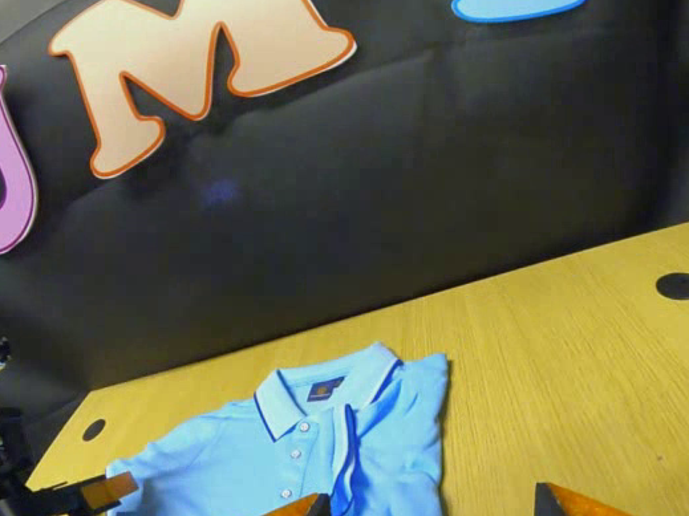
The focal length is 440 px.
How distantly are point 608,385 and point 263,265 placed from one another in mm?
421

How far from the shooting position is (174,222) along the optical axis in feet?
1.71

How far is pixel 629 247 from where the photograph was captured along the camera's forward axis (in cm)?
45.4

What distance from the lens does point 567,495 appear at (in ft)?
0.34

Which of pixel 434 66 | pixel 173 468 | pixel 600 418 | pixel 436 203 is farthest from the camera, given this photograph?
pixel 436 203

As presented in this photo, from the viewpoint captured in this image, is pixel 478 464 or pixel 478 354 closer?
pixel 478 464

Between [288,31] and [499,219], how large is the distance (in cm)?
36.4

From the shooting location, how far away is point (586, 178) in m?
0.46

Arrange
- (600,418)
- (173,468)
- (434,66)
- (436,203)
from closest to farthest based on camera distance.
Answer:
(600,418) → (173,468) → (434,66) → (436,203)

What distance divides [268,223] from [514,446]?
387 mm

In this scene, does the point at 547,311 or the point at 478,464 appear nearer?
the point at 478,464

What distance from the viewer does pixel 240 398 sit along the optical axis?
47.9cm

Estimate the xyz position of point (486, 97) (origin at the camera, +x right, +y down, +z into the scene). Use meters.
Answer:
(0.151, -0.214, 0.435)

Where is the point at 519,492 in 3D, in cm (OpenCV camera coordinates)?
(11.3, 17.8, 22.6)

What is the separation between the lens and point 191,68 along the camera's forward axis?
17.23 inches

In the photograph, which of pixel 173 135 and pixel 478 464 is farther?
pixel 173 135

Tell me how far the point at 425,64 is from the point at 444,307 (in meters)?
0.33

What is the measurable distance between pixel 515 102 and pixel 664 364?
355mm

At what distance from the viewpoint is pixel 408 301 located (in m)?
0.54

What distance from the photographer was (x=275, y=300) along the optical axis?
55.7 centimetres

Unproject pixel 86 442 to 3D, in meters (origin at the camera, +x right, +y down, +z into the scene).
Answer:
(-0.419, 0.293, 0.511)

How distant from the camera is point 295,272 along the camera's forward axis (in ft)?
1.77

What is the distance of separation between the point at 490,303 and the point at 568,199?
183 mm
